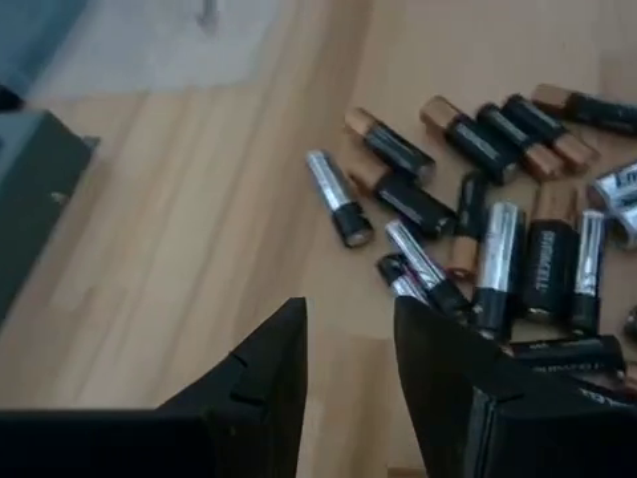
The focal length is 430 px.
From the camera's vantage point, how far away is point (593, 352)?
0.415 ft

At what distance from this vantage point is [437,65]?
0.708 ft

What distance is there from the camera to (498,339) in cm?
13.6

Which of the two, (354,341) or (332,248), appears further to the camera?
(332,248)

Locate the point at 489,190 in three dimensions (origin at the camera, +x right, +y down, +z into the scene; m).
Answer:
(0.068, -0.019, 0.173)

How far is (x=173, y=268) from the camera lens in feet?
0.665

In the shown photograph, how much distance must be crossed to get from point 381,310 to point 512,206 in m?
0.060

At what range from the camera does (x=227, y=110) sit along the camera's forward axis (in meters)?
0.248

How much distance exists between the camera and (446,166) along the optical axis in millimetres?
185

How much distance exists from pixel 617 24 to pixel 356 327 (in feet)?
0.586

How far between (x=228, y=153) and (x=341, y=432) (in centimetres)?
15.1

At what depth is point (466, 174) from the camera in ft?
0.590

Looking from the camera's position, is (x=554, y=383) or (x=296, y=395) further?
(x=296, y=395)

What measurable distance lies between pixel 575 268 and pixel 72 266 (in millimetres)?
232

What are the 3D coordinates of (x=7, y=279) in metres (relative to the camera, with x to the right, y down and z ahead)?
(-0.166, 0.022, 0.221)

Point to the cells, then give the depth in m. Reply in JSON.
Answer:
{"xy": [502, 239], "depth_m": 0.148}

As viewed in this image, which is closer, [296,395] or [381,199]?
[296,395]

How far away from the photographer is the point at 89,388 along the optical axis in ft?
0.601
